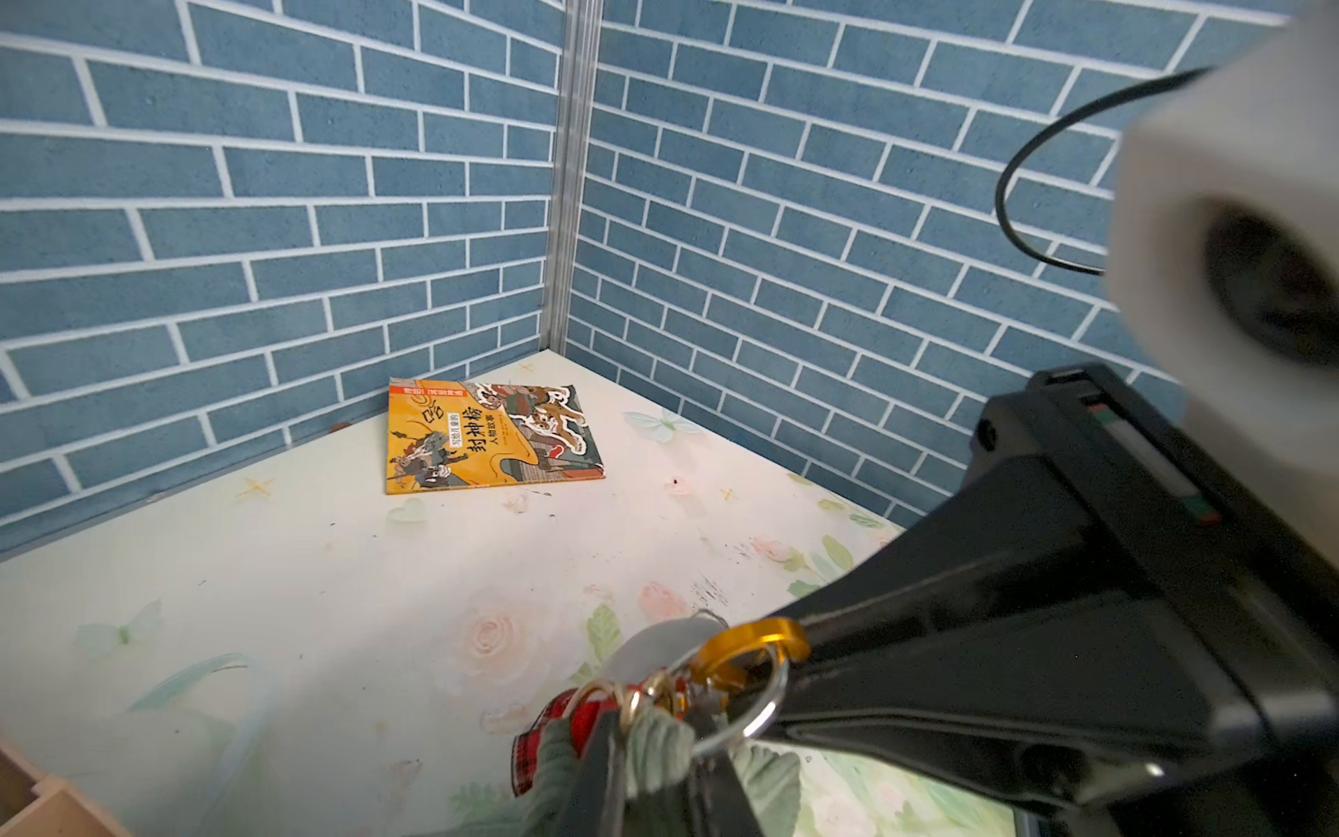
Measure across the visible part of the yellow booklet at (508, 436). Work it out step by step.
Physical size ≈ 22.3 cm
Edge pixels: (389, 436), (591, 436)
Apparent size = 591 − 389 = 202 px
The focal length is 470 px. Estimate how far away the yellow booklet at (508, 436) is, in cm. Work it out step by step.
Depth = focal length × physical size ÷ apparent size = 470 × 22.3 ÷ 202 = 51.9 cm
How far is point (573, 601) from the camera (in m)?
0.412
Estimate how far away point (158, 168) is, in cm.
34.5
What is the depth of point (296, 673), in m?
0.317
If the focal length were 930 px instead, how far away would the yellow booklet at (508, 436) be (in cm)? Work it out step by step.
Depth = focal length × physical size ÷ apparent size = 930 × 22.3 ÷ 202 = 102.7 cm
